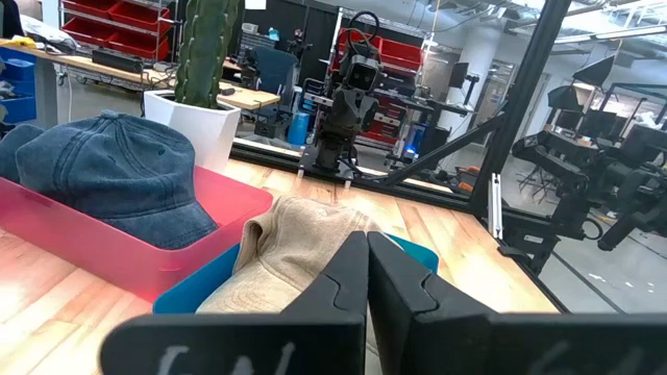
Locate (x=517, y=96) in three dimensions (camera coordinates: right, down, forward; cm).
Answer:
(38.2, -20.0, 70.7)

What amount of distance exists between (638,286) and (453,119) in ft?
8.90

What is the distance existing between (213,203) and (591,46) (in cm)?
587.8

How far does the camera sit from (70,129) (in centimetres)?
33.2

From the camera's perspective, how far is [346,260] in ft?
0.27

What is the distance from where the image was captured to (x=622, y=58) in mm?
4441

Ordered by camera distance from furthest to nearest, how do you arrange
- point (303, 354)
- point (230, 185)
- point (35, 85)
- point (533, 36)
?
point (35, 85) > point (533, 36) > point (230, 185) > point (303, 354)

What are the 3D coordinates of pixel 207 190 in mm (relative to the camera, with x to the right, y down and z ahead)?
(-178, -1, 466)

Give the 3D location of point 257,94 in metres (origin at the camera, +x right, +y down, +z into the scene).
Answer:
(-0.584, -0.720, 2.510)

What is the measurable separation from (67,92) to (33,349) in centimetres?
330.5

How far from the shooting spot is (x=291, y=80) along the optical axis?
14.313 ft

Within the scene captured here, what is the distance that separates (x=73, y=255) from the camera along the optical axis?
0.33 m

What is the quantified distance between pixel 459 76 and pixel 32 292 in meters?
5.00

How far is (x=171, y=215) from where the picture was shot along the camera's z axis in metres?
0.37

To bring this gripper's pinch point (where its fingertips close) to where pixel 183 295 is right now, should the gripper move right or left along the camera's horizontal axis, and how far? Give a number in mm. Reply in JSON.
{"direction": "left", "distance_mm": 119}

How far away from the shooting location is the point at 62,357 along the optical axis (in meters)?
0.25

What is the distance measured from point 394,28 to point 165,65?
3.83 meters

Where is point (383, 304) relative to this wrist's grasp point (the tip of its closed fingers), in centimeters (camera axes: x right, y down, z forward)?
(0.1, 0.9, -2.8)

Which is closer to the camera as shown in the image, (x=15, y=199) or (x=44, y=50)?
(x=15, y=199)

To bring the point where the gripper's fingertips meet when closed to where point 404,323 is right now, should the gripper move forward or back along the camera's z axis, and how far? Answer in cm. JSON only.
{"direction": "back", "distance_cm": 4.3}

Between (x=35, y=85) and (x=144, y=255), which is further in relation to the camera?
(x=35, y=85)

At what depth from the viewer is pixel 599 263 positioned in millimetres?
3314

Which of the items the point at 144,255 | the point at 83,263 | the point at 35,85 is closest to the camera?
the point at 144,255

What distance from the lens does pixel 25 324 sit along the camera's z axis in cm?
26.5

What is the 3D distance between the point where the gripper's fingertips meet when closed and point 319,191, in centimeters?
59.5

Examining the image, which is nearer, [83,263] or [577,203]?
[83,263]

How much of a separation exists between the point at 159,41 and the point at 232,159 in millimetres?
5543
